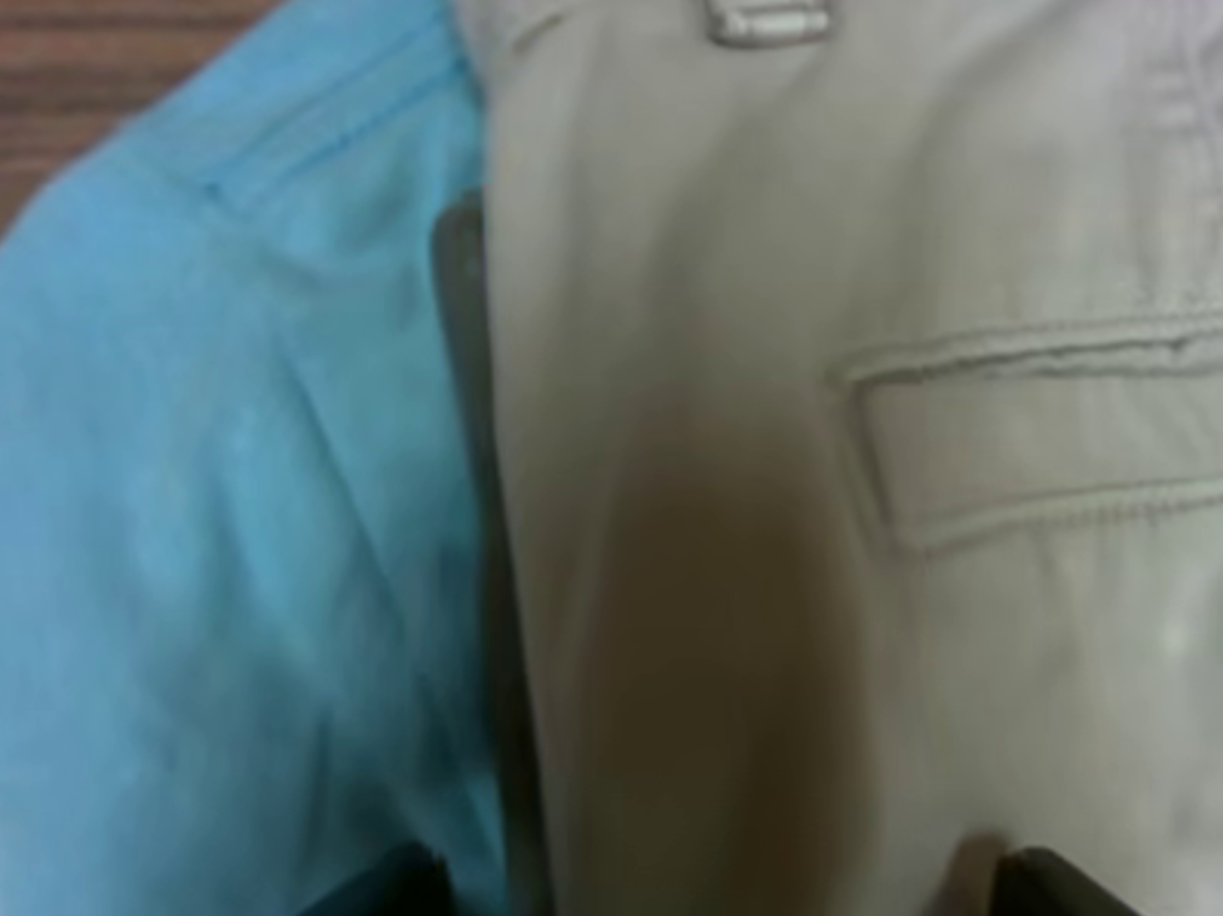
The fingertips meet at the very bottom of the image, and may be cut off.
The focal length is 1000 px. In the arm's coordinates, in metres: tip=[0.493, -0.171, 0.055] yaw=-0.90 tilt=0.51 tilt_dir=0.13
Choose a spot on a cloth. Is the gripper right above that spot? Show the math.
Cloth: at (118, 556)
Spot straight below the gripper: (707, 889)
Offset right in the image ≈ -0.063 m
Offset up in the image ≈ 0.031 m
Image right, in the arm's axes = (cos(yaw), sin(yaw)) = (cos(-0.90), sin(-0.90)) = (0.622, -0.783)
Image up, in the arm's axes = (-sin(yaw), cos(yaw)) = (0.783, 0.622)
Move = offset right · image right + offset up · image up = -0.063 · (0.622, -0.783) + 0.031 · (0.783, 0.622) = (-0.015, 0.069) m
New position = tip + move = (0.493, -0.171) + (-0.015, 0.069) = (0.478, -0.102) m
Distance to move = √((-0.015)² + 0.069²) = 0.071 m
Lined up (within 0.02 m)? 0.071 ≥ 0.02, so no
